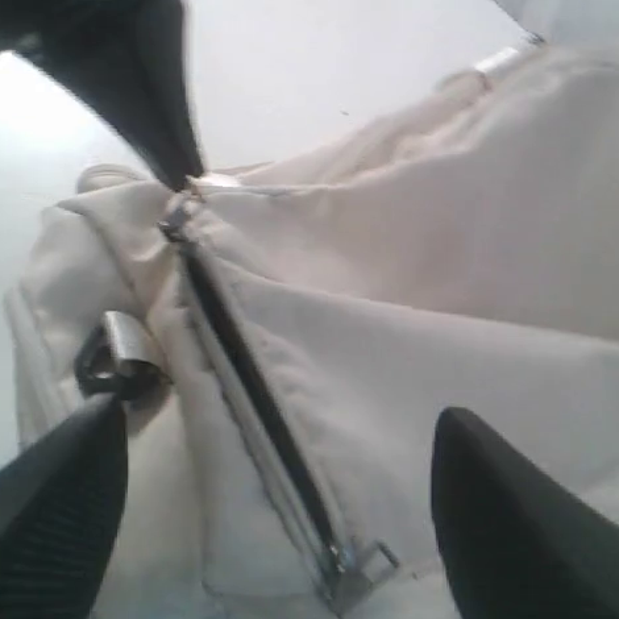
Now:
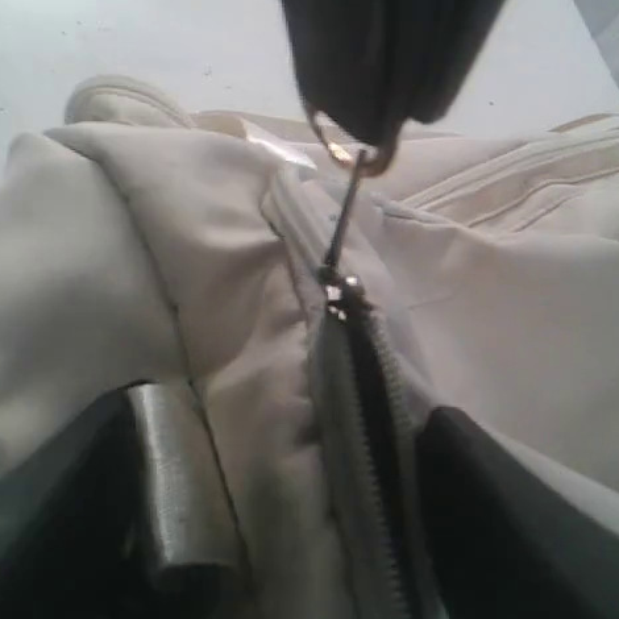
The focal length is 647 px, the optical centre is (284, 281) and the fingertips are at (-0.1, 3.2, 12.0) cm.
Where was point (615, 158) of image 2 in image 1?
[453, 105]
